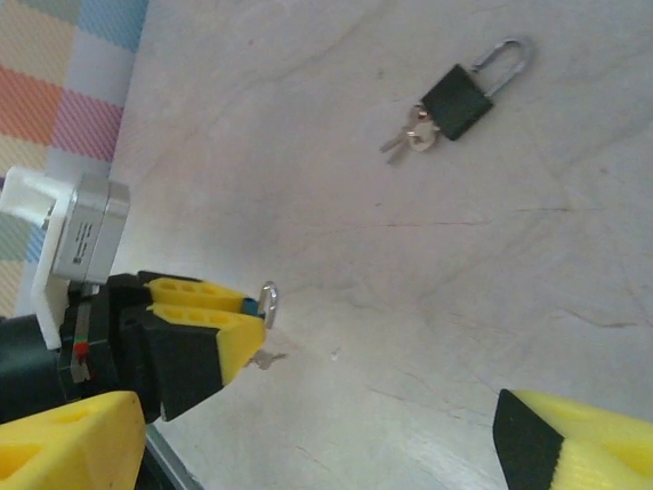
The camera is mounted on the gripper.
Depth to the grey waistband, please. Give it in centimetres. I don't see any grey waistband in this image.
Say the depth of the black padlock. Give it in centimetres. 24.2 centimetres.
